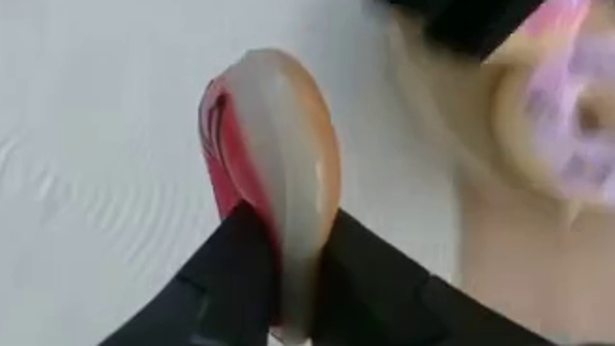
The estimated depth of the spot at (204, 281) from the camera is 0.073 m.
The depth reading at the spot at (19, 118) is 0.261 m.
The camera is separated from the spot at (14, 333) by 0.241 m.
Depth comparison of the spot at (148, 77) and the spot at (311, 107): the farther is the spot at (148, 77).
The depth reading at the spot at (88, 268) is 0.253 m.
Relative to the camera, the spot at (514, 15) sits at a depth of 0.089 m.
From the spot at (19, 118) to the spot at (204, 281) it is 0.226 m.
